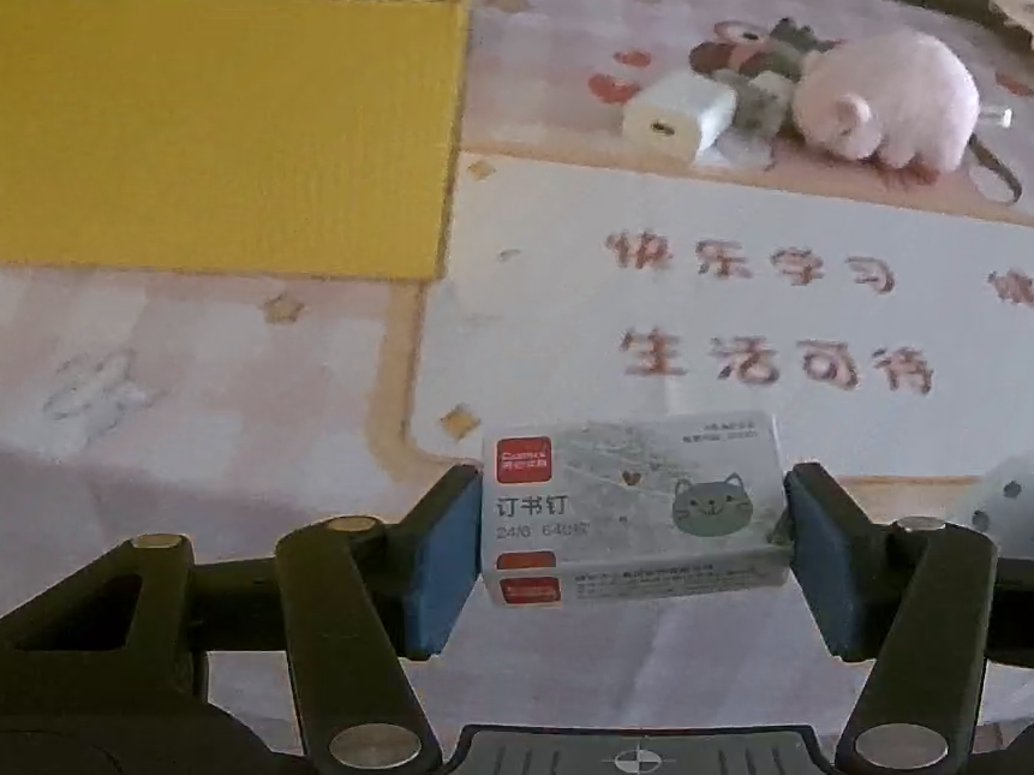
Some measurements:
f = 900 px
I need the width of the white charger. Use centimeters. A rough figure will do. Number only.

5

Which is at a greater distance from the camera, the table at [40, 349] or the pink plush?

pink plush

How far away does the white charger sit from the point where this was shot? Use centimeters. A rough figure will do. Number only.

45

